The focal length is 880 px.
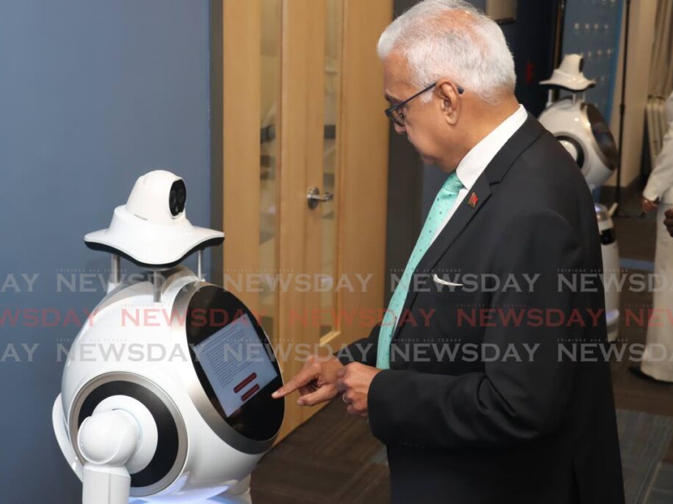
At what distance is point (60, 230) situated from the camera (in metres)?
2.01

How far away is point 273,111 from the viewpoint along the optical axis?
118 inches

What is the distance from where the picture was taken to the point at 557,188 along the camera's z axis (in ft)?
4.66

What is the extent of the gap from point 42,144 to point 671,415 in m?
2.92

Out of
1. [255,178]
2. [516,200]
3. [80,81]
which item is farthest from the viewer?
[255,178]

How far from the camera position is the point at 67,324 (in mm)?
2065

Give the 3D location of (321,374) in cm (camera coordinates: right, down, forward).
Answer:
(-3, 24, 172)

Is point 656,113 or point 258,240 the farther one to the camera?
point 656,113

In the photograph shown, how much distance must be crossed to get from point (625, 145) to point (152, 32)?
7076mm

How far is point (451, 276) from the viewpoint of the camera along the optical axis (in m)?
1.44

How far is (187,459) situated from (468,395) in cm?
47

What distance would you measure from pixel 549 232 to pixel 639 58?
759 cm

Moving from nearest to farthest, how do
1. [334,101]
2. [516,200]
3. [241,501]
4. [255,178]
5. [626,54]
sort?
1. [516,200]
2. [241,501]
3. [255,178]
4. [334,101]
5. [626,54]

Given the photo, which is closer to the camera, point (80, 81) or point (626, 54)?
point (80, 81)

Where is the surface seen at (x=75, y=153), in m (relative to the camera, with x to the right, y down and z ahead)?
(-0.60, -0.23, 2.03)

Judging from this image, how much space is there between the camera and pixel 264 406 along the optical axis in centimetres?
160

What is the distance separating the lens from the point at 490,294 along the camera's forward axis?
4.57 feet

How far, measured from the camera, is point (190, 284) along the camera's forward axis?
1.62 metres

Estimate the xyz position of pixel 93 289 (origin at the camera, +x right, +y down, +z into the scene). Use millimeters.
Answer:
(-588, 91, 2126)

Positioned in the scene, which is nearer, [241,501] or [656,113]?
[241,501]

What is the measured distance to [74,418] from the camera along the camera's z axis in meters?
1.48

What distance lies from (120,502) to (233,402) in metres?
0.25

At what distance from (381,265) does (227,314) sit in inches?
98.3
